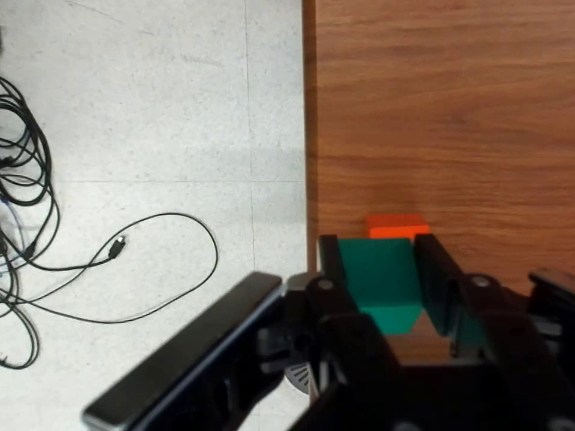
estimated 3D distance, the spot at <121, 231> to the orange square block at <398, 224> (meters) = 0.991
distance from camera to the spot at <334, 226> (meters) = 0.244
farther object (the orange square block at <398, 224> | the spot at <565, 388>) = orange square block at <398, 224>
d(the spot at <565, 388>, the spot at <181, 269>) (meters) = 1.076
